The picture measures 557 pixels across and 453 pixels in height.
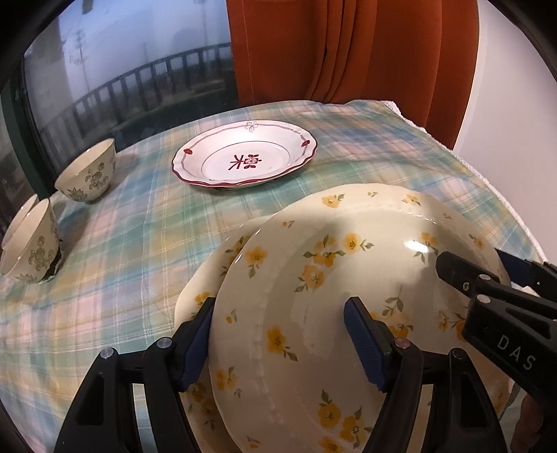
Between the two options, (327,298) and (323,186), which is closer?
(327,298)

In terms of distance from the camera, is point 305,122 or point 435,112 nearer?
point 305,122

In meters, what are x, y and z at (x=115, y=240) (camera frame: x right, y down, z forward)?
(-0.186, -0.003, 0.187)

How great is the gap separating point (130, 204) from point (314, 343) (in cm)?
26.6

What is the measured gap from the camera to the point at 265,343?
0.09 meters

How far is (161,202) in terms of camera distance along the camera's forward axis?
8.70 inches

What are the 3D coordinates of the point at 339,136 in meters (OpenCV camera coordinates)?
(0.094, -0.174, 0.308)

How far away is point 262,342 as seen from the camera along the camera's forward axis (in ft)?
0.29

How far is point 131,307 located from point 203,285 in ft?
0.29

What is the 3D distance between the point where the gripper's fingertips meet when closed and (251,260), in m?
0.04

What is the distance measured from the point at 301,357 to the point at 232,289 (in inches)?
1.94

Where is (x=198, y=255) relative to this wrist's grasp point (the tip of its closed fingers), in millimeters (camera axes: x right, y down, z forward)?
(-70, -25, 41)

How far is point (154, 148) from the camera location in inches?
12.64

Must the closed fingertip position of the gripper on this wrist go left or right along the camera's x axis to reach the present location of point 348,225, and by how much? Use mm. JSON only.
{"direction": "right", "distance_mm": 41}

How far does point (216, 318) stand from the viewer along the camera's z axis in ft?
0.30

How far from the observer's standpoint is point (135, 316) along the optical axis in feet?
0.45

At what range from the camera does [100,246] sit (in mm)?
183

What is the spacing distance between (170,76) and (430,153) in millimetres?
639

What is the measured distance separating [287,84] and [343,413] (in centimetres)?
52.5

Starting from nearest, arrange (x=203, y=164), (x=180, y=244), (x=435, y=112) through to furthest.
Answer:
(x=180, y=244) < (x=203, y=164) < (x=435, y=112)

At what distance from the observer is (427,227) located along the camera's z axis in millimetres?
121

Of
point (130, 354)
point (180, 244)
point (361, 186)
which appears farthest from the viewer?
point (180, 244)

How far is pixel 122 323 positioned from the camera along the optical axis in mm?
131

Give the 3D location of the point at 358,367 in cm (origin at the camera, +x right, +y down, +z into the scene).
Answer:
(4.3, 6.9, 10.0)

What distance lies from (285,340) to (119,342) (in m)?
0.14

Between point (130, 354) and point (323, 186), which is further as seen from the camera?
point (323, 186)

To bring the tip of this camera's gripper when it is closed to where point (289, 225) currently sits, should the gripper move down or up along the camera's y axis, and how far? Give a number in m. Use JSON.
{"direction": "up", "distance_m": 0.045}
